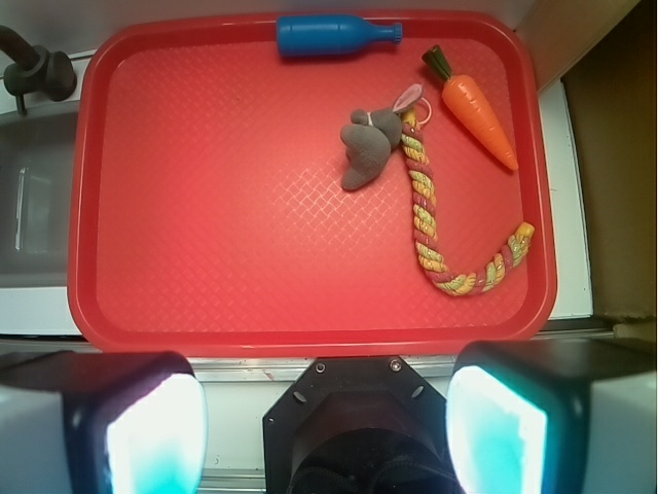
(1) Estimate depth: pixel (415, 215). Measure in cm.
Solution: 31.6 centimeters
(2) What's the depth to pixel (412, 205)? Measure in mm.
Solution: 321 millimeters
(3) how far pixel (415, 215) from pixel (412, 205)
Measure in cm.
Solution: 1.2 centimeters
